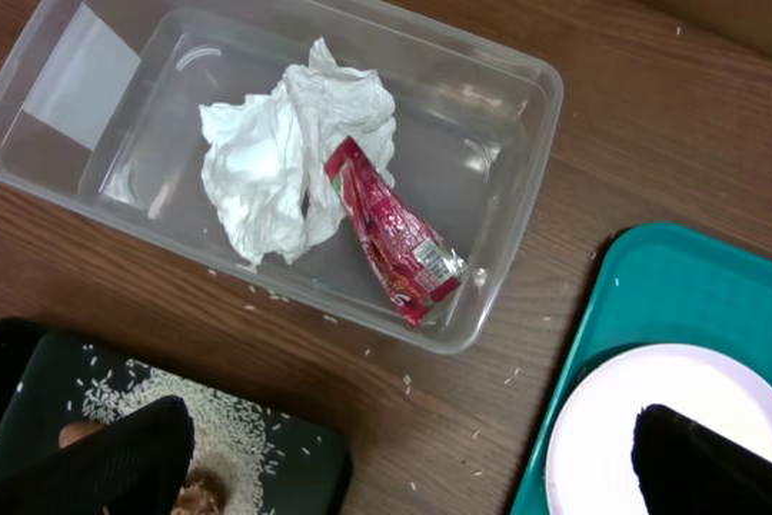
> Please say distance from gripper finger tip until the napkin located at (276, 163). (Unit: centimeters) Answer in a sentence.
It measures 29.4 cm.
